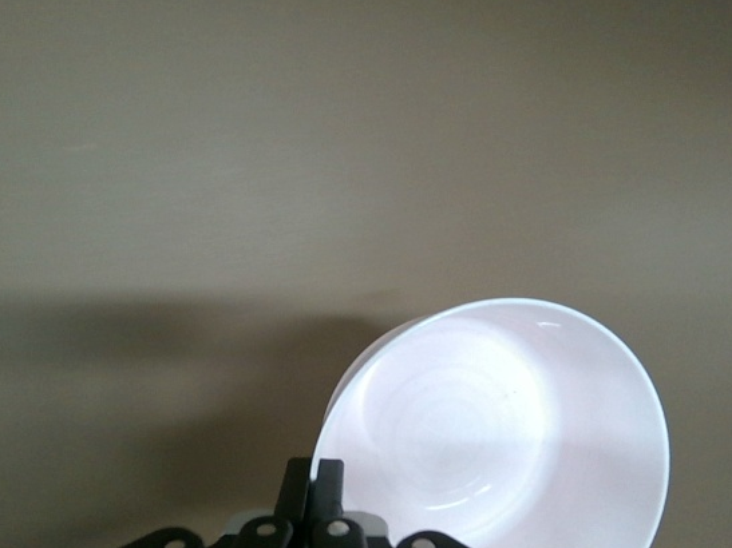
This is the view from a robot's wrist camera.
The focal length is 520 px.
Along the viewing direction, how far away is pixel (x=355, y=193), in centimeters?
I'd say 26.7cm.
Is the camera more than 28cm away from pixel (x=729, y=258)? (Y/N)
Y
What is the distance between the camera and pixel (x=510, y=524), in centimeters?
Approximately 19.2cm.
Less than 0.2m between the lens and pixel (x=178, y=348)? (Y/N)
N
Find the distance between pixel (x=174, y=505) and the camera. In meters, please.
It's roughly 0.243m from the lens.
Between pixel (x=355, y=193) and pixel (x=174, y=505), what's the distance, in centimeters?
17.9cm
